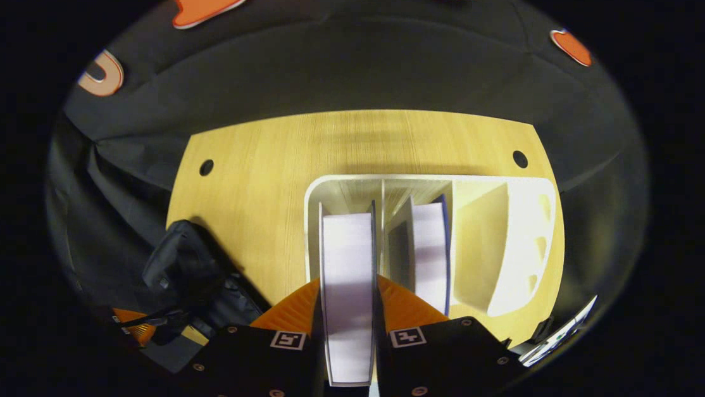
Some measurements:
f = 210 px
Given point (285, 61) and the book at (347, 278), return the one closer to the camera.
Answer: the book at (347, 278)
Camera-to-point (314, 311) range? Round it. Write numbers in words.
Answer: ten centimetres
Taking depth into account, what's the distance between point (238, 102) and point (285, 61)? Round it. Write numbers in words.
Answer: nineteen centimetres
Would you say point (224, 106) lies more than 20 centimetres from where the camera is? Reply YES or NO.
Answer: YES
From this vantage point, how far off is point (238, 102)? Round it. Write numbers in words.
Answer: thirty-seven centimetres
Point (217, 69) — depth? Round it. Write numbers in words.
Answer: twenty-three centimetres
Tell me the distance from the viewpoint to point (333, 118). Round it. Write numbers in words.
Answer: forty-six centimetres
